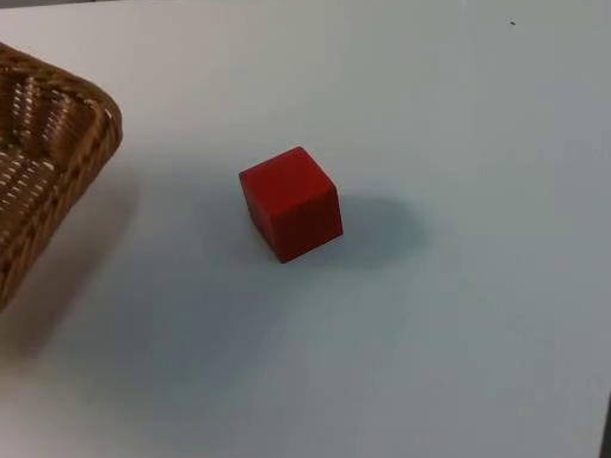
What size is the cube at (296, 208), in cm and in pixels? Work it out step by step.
Real span ≈ 6.7 cm
Opposite edges: (272, 159), (316, 247)
Span in pixels = √((316 - 272)² + (247 - 159)²) = 98 px
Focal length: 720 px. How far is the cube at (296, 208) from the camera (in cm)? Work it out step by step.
Depth = focal length × real span / span in pixels = 720 × 6.7 / 98 = 49.2 cm
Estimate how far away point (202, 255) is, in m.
0.512
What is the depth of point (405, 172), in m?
0.555
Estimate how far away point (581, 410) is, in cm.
41.6
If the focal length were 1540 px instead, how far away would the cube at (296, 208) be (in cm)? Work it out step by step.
Depth = focal length × real span / span in pixels = 1540 × 6.7 / 98 = 105.3 cm
